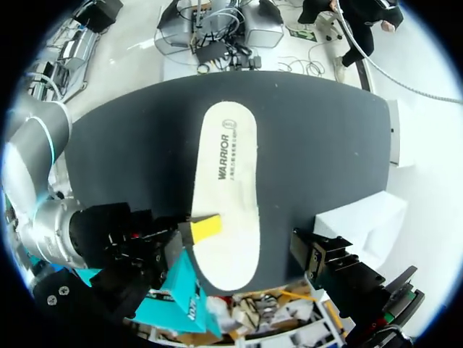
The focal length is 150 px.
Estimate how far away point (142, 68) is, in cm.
78.2
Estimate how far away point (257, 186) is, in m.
0.341
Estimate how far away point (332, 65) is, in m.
0.946
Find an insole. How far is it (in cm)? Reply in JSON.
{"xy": [225, 181], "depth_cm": 16.9}
